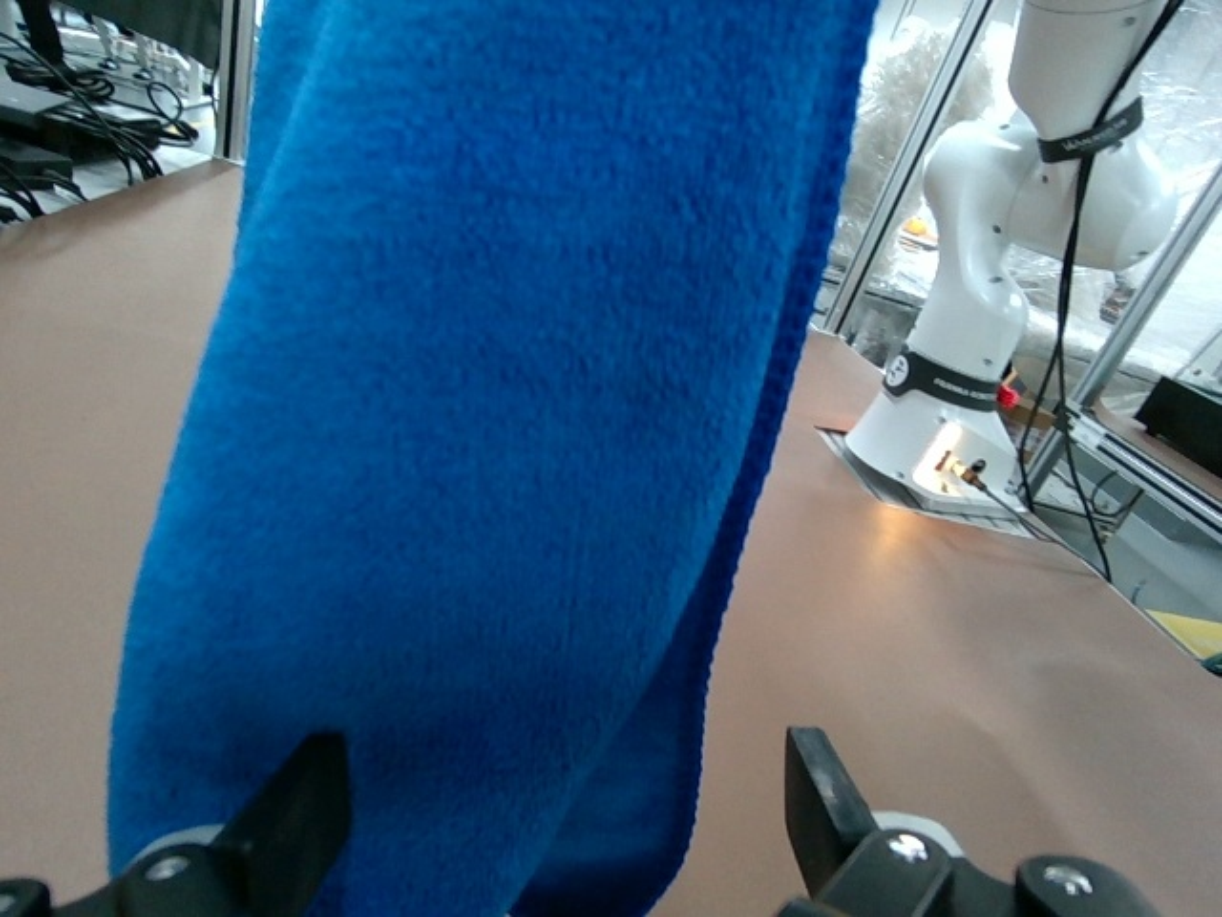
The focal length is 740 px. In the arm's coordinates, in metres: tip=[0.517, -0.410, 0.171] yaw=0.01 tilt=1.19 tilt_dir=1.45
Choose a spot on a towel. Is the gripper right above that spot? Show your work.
Towel: pixel (485, 409)
Spot straight below the gripper: (570, 746)
Gap right in the image ≈ -0.034 m
Gap up in the image ≈ 0.002 m
Image right, in the arm's axes = (cos(yaw), sin(yaw)) = (cos(0.01), sin(0.01)) = (1.000, 0.010)
Image up, in the arm's axes = (-sin(yaw), cos(yaw)) = (-0.010, 1.000)
Move = gap right · image right + gap up · image up = -0.034 · (1.000, 0.010) + 0.002 · (-0.010, 1.000) = (-0.034, 0.002) m
Target = tip + move = (0.517, -0.410) + (-0.034, 0.002) = (0.483, -0.408) m
Length of the move = √((-0.034)² + 0.002²) = 0.034 m
Lined up (within 0.02 m)? 0.034 ≥ 0.02, so no
